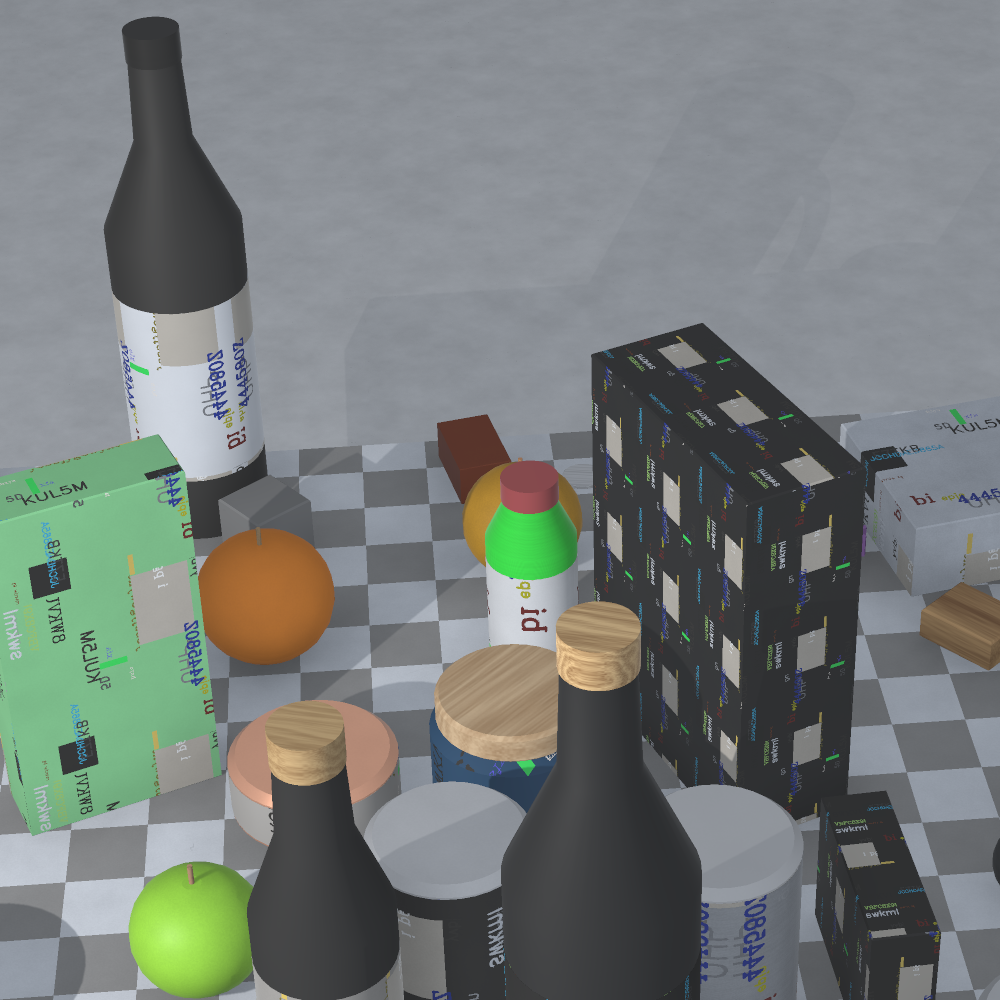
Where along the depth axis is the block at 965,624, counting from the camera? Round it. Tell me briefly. It's about 1.4 metres away.
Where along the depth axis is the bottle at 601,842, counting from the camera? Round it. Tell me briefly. It's about 0.9 metres away.
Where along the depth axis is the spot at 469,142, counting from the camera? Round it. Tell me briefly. It's about 3.5 metres away.
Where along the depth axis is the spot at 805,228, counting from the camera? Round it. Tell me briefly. It's about 3.2 metres away.
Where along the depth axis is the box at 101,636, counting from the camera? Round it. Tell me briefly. It's about 1.2 metres away.
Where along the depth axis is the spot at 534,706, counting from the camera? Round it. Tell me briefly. It's about 1.2 metres away.
